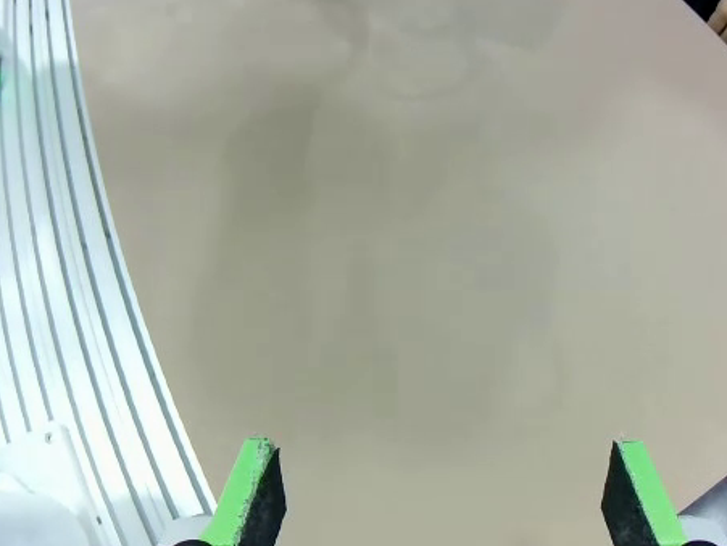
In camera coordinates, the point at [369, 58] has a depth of 48.3 cm.
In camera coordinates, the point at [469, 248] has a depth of 40.5 cm.
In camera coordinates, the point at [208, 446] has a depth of 35.7 cm.
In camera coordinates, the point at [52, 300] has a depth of 56.8 cm.
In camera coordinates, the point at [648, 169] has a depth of 42.8 cm.
